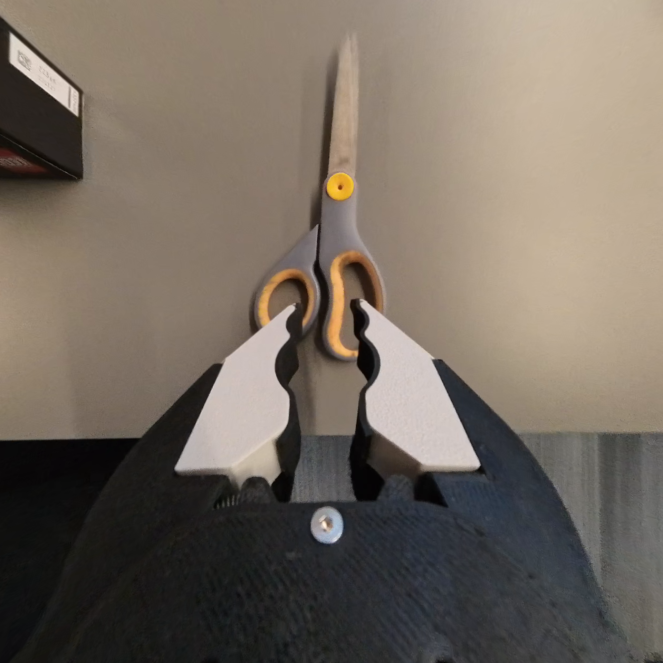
The z-distance from the camera to the point at (x=100, y=158) is 0.194 m.
The segment joining the point at (x=544, y=321) and the point at (x=357, y=205) has a length of 0.142 m.
A string stretched from the point at (x=112, y=249) to the point at (x=195, y=46) would measure 0.148 m.
The point at (x=112, y=249) appears at a camera distance of 0.196 m.
